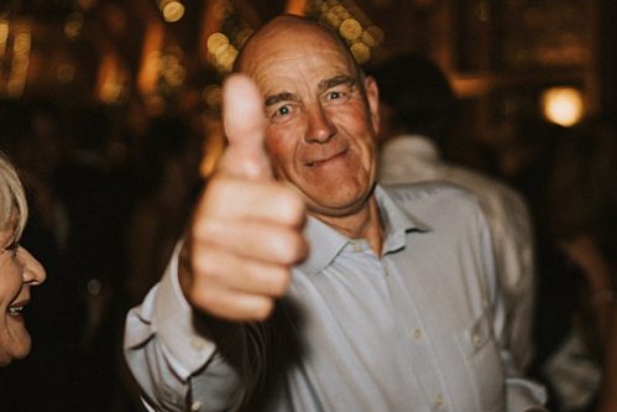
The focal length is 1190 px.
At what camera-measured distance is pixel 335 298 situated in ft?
6.56

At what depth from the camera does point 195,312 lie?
56.7 inches

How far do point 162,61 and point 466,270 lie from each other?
23037 millimetres

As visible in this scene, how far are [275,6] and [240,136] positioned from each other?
16.8m

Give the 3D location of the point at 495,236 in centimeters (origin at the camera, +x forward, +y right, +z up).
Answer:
(341, 54, -9)

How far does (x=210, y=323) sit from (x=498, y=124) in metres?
12.0

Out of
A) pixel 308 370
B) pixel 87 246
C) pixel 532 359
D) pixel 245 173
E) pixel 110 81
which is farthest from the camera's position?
pixel 110 81

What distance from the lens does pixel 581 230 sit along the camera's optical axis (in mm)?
4278

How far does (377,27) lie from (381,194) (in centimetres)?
1239

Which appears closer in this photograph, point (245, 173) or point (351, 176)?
point (245, 173)

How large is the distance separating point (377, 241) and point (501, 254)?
1.41 m

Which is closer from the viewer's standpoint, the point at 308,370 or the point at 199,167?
the point at 308,370

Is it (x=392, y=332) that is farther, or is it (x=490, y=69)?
(x=490, y=69)

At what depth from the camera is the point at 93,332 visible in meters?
4.73

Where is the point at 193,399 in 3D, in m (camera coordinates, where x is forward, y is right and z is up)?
(1.52, -0.15, -0.25)

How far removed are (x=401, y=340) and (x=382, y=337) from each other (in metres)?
0.03

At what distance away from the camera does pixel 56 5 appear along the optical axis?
14.1 metres

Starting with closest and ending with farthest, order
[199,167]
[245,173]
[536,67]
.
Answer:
[245,173], [199,167], [536,67]

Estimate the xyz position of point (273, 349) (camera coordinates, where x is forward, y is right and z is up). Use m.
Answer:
(1.95, -0.06, -0.23)

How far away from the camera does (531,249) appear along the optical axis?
3.58 meters

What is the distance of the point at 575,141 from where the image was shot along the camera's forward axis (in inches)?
193

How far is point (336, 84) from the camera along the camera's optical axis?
6.52 ft

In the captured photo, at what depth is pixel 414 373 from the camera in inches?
78.4
